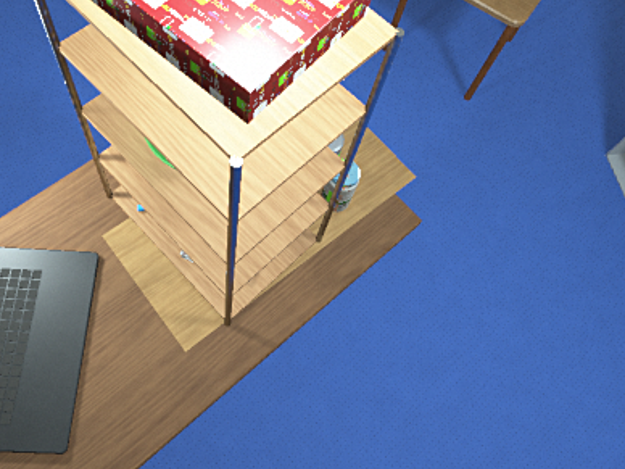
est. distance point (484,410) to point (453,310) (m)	0.31
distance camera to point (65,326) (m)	1.10
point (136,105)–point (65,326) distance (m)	0.51
